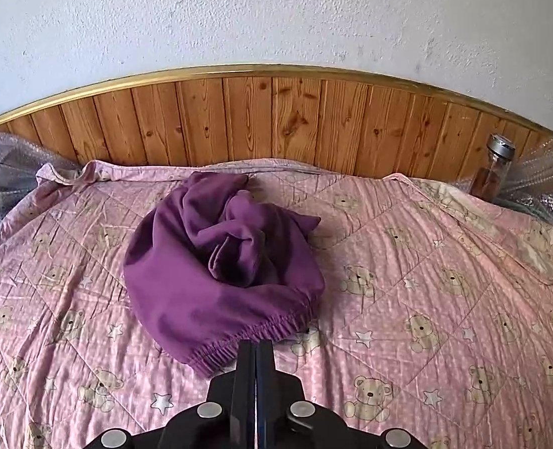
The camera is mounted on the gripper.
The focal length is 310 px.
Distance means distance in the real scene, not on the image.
measured distance the point at (299,202) to the point at (16,376) - 56.1cm
viewer distance to the point at (299,202) - 56.7cm
measured depth of the point at (420,123) - 56.8cm
the point at (75,229) z distance from camera - 51.0cm
distance from camera to the point at (374,327) - 38.3cm
closest between the point at (16,376) and the point at (432,78) - the point at (16,376)
the point at (347,410) z distance from camera - 29.8cm
